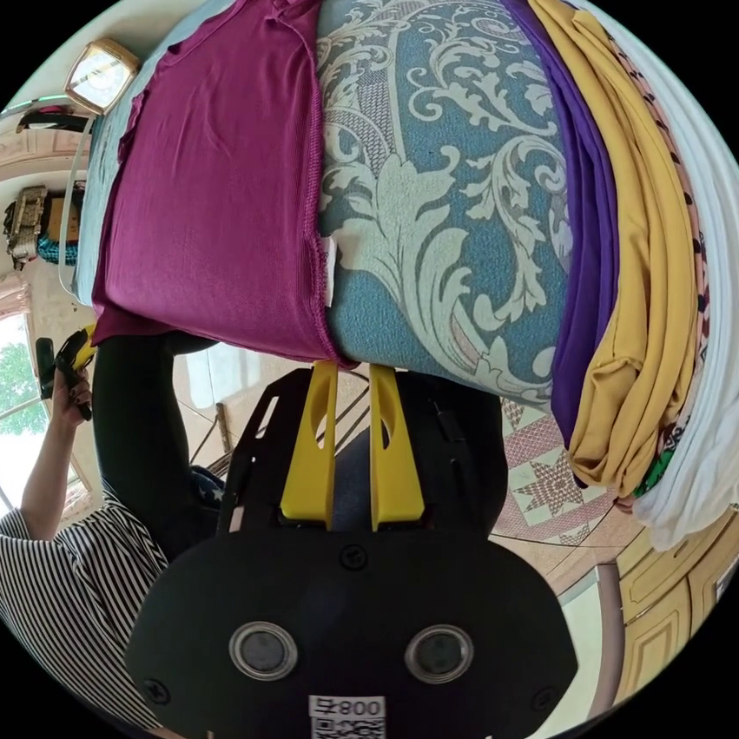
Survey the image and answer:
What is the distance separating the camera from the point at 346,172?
14.0 cm

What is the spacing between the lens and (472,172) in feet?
0.372

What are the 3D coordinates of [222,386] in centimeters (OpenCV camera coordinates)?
(-98.0, 11.6, 144.2)

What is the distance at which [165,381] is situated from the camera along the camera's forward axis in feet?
1.553

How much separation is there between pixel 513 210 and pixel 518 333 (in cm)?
7.4

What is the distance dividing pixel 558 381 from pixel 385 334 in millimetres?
118

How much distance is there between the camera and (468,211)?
12.1cm

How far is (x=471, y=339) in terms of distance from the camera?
0.466ft

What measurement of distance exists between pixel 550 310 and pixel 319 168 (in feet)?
0.599

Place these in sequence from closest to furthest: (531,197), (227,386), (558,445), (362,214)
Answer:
(531,197), (362,214), (558,445), (227,386)

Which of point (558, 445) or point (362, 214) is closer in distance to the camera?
point (362, 214)

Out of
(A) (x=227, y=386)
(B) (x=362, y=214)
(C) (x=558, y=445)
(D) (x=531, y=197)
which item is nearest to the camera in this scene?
(D) (x=531, y=197)

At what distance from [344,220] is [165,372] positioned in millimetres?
604

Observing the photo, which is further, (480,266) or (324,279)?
(324,279)

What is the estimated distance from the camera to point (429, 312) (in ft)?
0.479

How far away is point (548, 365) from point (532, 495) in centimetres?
118.8

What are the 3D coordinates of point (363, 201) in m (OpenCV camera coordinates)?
(-0.003, -0.113, 0.142)

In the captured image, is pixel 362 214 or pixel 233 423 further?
pixel 233 423

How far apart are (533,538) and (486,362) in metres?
1.487

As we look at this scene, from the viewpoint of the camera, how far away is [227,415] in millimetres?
1503

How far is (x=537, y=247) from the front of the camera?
113mm

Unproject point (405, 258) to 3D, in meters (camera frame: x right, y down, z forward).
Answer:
(0.023, -0.069, 0.142)

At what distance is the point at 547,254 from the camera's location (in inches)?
4.40
